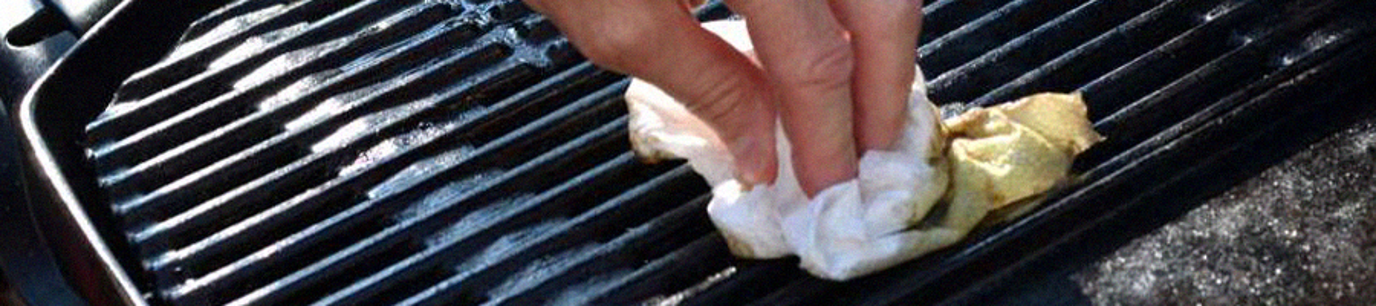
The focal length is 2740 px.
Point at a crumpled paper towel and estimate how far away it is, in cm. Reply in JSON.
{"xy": [882, 181], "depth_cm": 94.0}
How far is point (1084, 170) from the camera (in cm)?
97.8
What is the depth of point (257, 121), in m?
1.102
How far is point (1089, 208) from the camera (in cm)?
96.1
